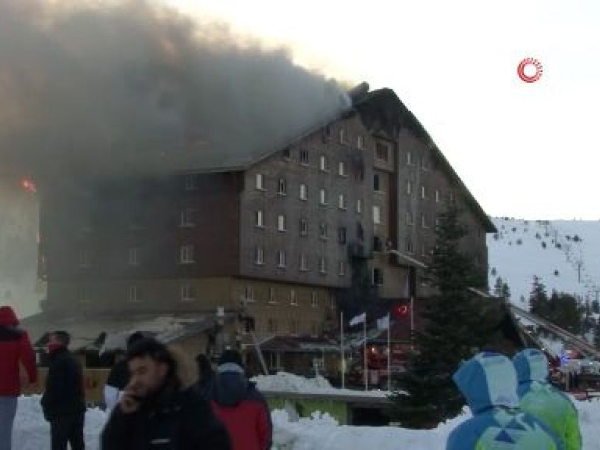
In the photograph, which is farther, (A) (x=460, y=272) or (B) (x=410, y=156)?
(B) (x=410, y=156)

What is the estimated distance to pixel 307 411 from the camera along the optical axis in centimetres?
2900

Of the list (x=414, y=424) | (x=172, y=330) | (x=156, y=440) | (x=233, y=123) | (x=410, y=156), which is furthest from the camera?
(x=410, y=156)

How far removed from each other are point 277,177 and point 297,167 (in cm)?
185

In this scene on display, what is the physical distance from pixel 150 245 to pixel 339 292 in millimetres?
10781

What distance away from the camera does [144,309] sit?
48.1 metres

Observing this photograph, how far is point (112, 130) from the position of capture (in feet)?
151

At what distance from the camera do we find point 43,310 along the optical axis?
52.0 m

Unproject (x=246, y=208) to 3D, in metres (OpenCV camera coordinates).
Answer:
(-2.54, -0.79, 47.91)

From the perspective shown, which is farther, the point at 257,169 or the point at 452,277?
the point at 257,169

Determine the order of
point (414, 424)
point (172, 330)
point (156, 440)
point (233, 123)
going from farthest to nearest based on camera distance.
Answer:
point (233, 123), point (172, 330), point (414, 424), point (156, 440)

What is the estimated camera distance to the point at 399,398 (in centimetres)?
2529

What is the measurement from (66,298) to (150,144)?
9602mm

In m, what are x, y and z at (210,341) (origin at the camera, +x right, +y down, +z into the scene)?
(-3.88, 5.08, 43.88)

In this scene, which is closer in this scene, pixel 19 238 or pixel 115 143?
pixel 115 143

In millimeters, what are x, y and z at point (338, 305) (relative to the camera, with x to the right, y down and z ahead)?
(2032, 4253, 53555)

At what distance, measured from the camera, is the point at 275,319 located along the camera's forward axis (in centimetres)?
4868

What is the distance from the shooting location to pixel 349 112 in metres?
55.1

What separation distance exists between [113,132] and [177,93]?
164 inches

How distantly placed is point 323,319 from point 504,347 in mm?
11902

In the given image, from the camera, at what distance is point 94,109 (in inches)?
1774

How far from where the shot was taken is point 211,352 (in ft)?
140

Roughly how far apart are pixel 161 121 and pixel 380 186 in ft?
50.2
